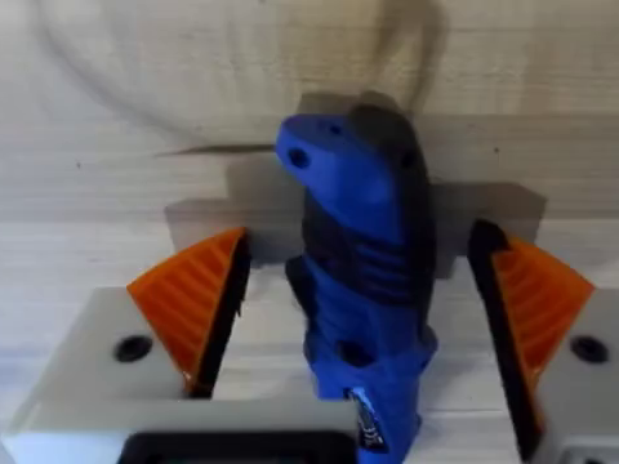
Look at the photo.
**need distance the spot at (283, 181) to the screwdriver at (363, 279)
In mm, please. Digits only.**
48

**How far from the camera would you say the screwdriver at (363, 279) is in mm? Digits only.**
176

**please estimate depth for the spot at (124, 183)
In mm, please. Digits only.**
188

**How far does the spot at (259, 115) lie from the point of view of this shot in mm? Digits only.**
165

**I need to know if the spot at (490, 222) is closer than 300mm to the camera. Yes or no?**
Yes

